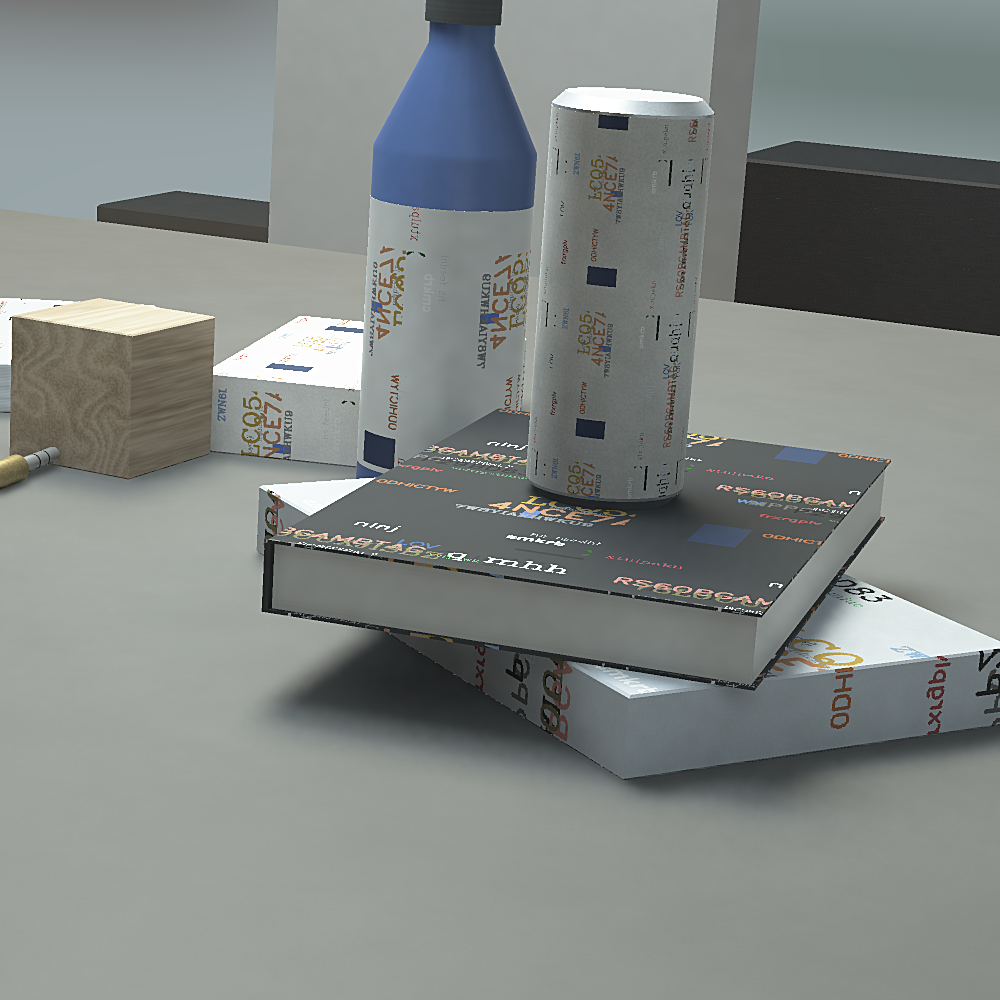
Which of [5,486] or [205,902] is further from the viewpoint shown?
[5,486]

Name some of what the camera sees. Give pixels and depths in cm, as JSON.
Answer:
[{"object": "can", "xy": [618, 296], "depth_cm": 79.5}, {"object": "bottle", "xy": [446, 245], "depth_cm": 96.1}]

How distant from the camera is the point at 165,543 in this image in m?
0.925

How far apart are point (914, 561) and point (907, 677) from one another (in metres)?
0.220

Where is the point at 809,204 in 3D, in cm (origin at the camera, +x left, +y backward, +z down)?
(-38.5, -308.4, -36.8)

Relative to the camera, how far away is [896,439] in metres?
1.190

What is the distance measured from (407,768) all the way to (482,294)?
305 mm

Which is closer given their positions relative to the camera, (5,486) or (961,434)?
(5,486)

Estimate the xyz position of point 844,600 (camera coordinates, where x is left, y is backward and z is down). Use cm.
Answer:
(-11.3, -81.4, 3.3)

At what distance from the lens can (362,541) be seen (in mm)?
759

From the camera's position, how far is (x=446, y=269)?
0.963 metres

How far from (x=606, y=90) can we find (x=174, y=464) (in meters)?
0.311

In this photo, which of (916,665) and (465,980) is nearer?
(465,980)

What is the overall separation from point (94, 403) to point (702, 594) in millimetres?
373

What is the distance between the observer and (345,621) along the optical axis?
2.467 ft

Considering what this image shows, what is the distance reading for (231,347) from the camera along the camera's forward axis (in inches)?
51.43

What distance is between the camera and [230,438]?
1068 mm

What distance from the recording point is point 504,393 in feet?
3.242
